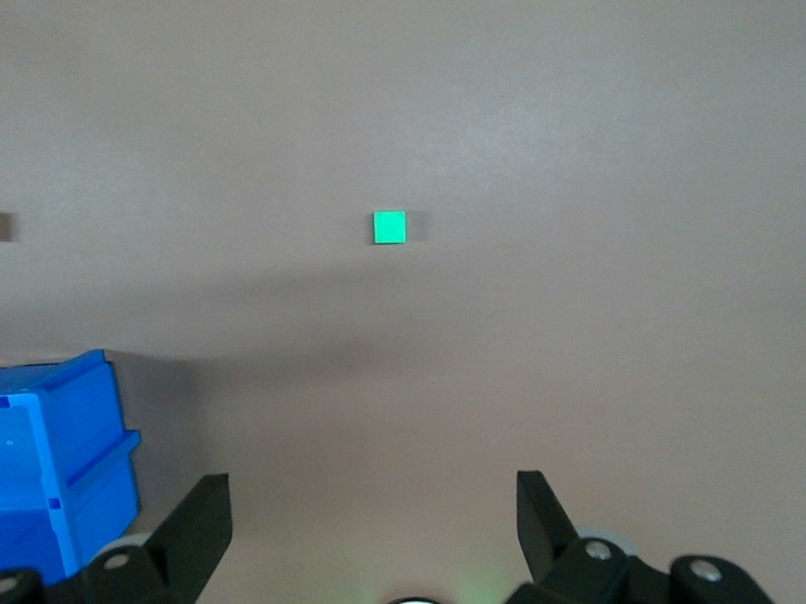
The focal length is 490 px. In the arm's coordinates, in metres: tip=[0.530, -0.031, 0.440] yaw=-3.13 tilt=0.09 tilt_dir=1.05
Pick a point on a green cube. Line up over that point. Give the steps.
Green cube: at (391, 223)
Going straight down, the gripper lands at: (410, 281)
Gap right in the image ~ -0.020 m
Gap up in the image ~ 0.072 m
Image right, in the arm's axes = (cos(yaw), sin(yaw)) = (cos(-3.13), sin(-3.13)) = (-1.000, -0.012)
Image up, in the arm's axes = (-sin(yaw), cos(yaw)) = (0.012, -1.000)
Move = gap right * image right + gap up * image up = -0.020 * (-1.000, -0.012) + 0.072 * (0.012, -1.000) = (0.021, -0.072) m
New position = tip + move = (0.530, -0.031) + (0.021, -0.072) = (0.551, -0.103) m
Length of the move = sqrt(0.021**2 + (-0.072)**2) = 0.075 m
Lined up before moving (within 0.02 m)? 0.075 >= 0.02, so no
